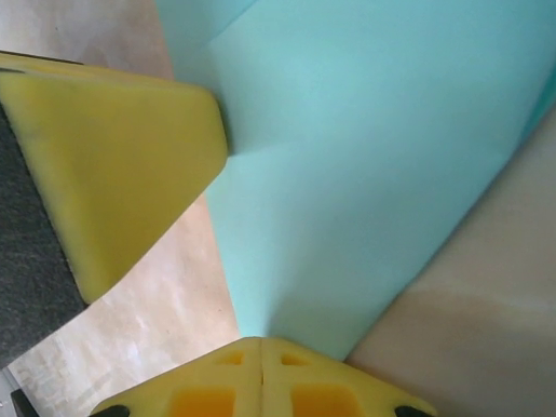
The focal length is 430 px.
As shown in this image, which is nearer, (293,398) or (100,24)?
(293,398)

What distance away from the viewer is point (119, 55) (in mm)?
111

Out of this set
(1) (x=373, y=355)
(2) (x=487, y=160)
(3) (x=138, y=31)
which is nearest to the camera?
(2) (x=487, y=160)

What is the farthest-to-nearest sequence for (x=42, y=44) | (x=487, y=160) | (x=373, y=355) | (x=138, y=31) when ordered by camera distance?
1. (x=42, y=44)
2. (x=138, y=31)
3. (x=373, y=355)
4. (x=487, y=160)

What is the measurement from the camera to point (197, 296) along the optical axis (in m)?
0.116

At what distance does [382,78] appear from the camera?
62 millimetres

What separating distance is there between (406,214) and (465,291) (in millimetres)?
14

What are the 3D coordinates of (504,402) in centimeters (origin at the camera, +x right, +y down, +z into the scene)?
(3.3, 2.8, 6.2)

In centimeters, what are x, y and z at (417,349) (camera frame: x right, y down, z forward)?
(2.3, 2.3, 7.0)

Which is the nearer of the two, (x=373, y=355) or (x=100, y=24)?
(x=373, y=355)

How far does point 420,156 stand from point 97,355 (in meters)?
0.187

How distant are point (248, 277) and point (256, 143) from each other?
3.2 centimetres

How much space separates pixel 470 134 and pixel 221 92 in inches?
1.96

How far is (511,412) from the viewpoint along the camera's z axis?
0.062 m

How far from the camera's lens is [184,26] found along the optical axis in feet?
0.293

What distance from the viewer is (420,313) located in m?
0.068

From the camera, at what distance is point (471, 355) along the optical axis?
64 mm

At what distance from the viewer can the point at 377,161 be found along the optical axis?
6.7 centimetres

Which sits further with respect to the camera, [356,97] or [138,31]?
[138,31]

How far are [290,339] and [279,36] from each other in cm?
6.1

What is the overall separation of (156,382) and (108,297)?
0.106 m

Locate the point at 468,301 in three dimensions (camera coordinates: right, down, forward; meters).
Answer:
(0.027, 0.013, 0.062)

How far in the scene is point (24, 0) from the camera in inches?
5.82
